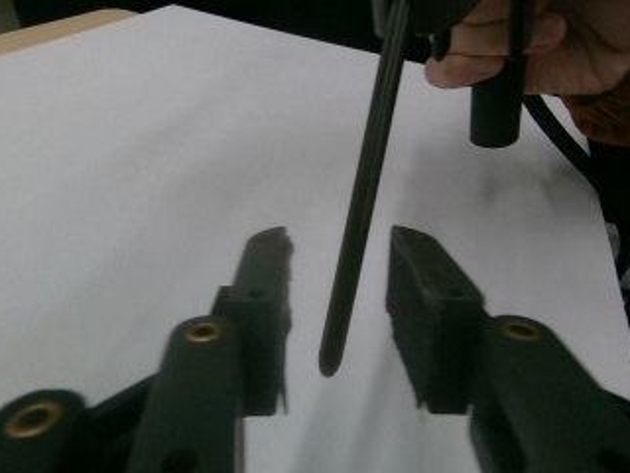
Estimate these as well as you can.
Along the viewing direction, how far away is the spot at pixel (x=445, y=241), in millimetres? 251 millimetres
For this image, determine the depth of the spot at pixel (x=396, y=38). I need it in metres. 0.098 metres
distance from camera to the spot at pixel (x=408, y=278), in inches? 3.5 inches
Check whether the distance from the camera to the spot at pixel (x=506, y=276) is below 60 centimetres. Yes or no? yes
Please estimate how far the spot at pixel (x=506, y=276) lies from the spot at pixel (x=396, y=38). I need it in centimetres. 17.3 centimetres
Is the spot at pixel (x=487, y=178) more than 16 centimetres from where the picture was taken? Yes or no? yes
